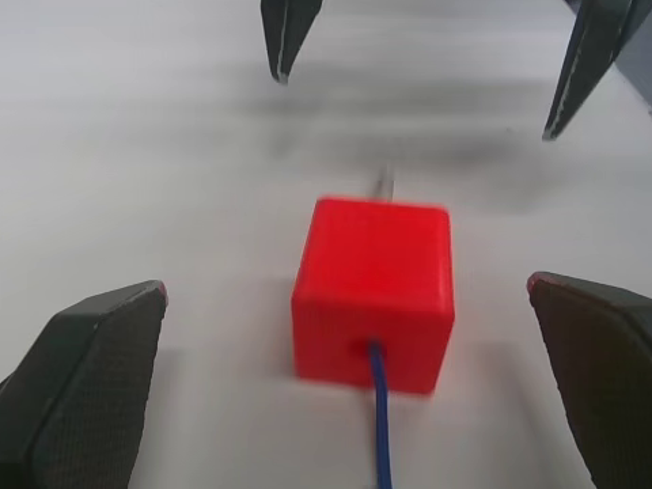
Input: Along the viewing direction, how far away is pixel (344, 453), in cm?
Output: 10cm
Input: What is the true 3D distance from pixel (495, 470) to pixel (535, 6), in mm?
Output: 223mm
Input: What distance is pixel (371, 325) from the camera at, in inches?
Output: 4in
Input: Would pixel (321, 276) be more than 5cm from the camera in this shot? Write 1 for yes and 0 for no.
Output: 1
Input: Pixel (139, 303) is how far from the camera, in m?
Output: 0.09m
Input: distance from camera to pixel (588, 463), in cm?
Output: 8cm
